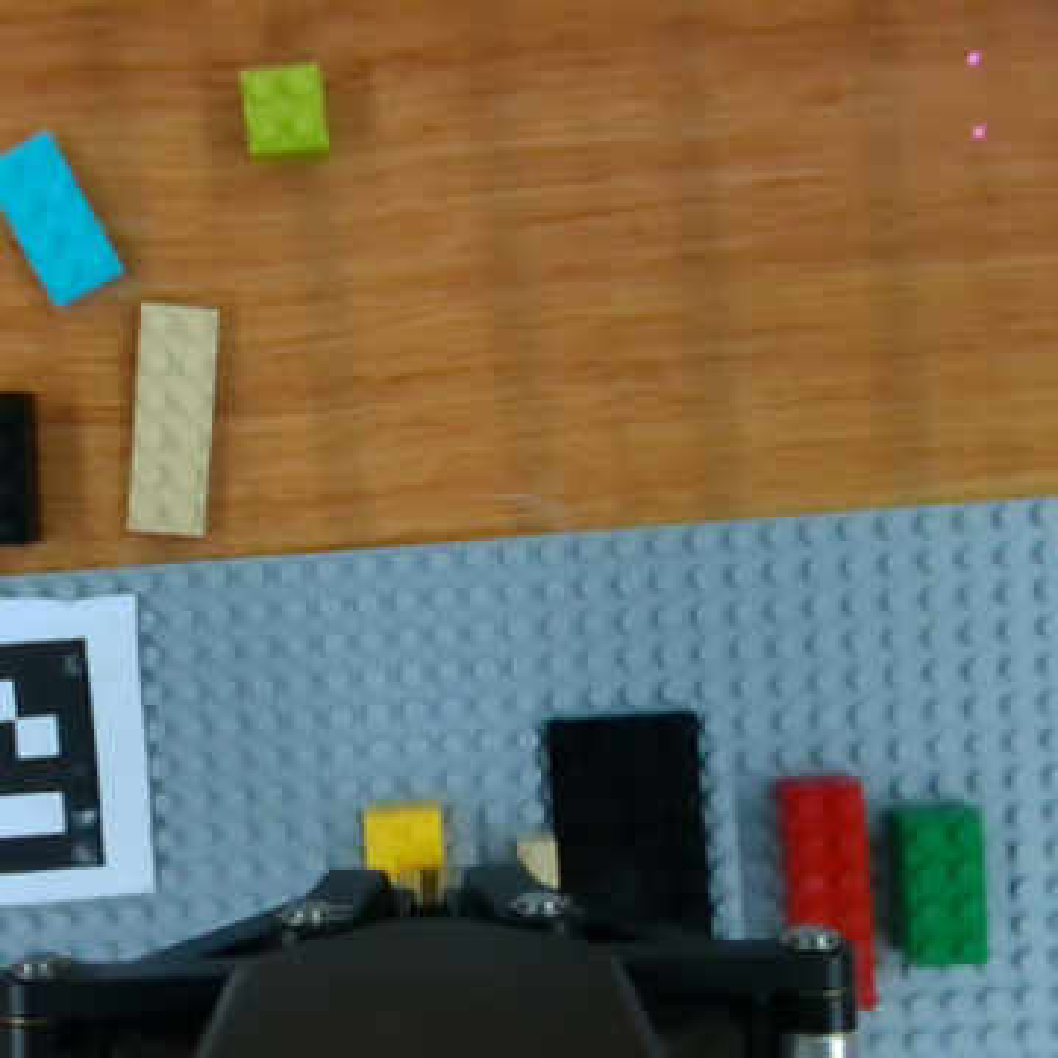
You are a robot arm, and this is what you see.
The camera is 0.285 meters above the work surface.
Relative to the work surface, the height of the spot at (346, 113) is 0.000 meters.
